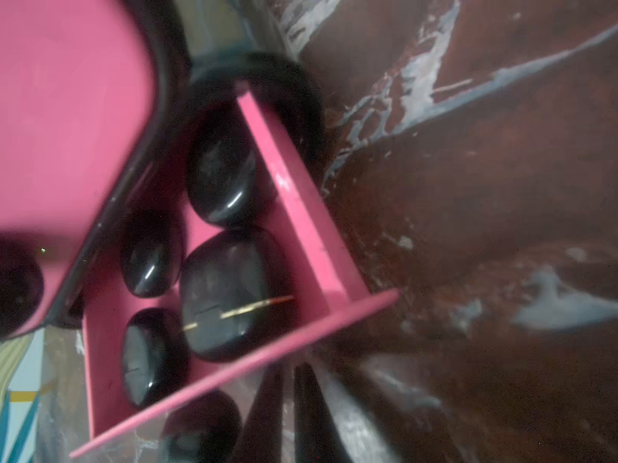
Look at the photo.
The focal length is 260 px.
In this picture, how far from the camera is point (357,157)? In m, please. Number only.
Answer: 0.105
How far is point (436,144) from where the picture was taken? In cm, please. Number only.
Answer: 8.9
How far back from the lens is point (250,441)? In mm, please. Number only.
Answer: 64
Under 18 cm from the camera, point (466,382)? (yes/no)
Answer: yes
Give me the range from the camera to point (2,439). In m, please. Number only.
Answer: 0.404
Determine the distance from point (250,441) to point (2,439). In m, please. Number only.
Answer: 0.676
